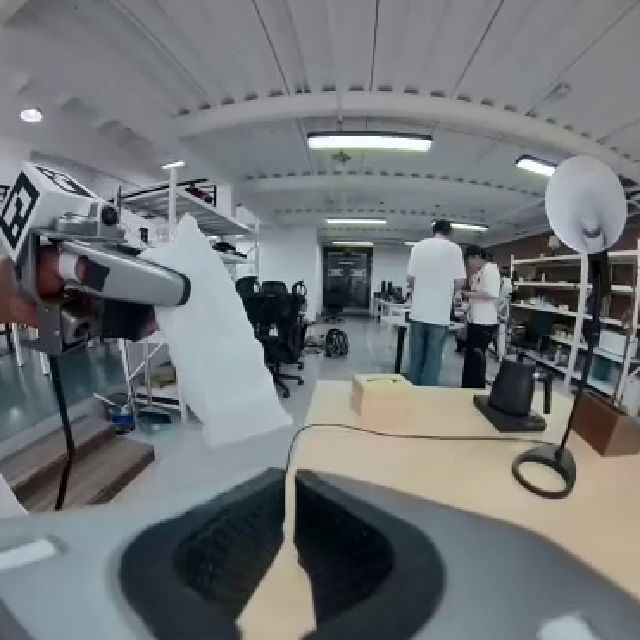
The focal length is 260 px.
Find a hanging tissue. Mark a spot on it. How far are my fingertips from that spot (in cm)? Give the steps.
Where the fingertips would meet: at (275, 462), depth: about 10.7 cm
Hanging tissue: at (206, 342), depth: about 18.6 cm
Forward = object depth - fingertip depth = 18.6 - 10.7 = 7.9 cm
Right of the fingertips: about -5.6 cm
Down from the fingertips: about -5.1 cm
Distance = sqrt(forward^2 + right^2 + down^2) = sqrt(7.9^2 + (-5.6)^2 + (-5.1)^2) = 10.9 cm
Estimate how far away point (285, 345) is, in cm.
259.2
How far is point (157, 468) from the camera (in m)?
1.455
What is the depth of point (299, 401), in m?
2.467
